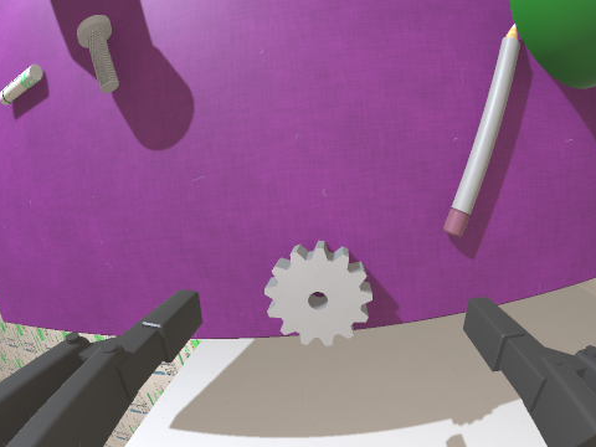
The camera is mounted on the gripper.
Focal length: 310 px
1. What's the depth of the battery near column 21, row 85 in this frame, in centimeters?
~15.0 cm
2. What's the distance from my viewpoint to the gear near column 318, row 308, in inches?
~5.7 in
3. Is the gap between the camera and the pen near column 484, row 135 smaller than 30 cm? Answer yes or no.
Yes
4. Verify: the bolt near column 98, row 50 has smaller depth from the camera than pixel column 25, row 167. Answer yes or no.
Yes
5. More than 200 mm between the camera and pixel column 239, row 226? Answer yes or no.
No
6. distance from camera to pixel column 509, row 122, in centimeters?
~13.0 cm
